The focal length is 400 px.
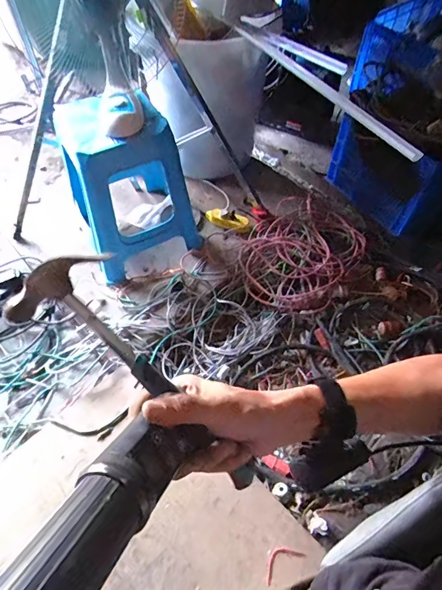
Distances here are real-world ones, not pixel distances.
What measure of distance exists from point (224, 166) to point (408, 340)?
86.1 centimetres

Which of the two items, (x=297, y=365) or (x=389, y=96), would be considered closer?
(x=297, y=365)

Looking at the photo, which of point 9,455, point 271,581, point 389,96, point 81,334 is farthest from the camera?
point 389,96

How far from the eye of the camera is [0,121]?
1.92 m

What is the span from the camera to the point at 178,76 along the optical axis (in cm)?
124.0

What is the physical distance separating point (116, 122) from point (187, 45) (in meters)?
0.49

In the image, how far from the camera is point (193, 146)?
1468 mm

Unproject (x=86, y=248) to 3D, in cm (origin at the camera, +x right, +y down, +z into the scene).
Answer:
(-49.2, -17.0, 146.4)

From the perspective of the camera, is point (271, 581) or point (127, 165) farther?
point (127, 165)

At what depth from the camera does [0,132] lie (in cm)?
182.4

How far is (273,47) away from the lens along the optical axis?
3.839 feet

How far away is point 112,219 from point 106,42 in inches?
18.55

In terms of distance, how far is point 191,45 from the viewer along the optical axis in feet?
4.36

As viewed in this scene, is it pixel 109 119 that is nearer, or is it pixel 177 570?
pixel 177 570

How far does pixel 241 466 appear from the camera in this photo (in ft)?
1.11

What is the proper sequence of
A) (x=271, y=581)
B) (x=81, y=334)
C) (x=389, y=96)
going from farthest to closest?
(x=389, y=96) → (x=81, y=334) → (x=271, y=581)

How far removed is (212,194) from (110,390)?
872 mm

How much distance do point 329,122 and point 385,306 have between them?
92.9 cm

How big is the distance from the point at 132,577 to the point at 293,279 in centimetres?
96.3

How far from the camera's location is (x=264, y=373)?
1.22m

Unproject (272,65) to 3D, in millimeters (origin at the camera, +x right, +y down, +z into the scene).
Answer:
(185, -830, 1443)

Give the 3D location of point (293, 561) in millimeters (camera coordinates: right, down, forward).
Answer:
(168, 619, 927)

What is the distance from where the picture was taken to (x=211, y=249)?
144.5 cm
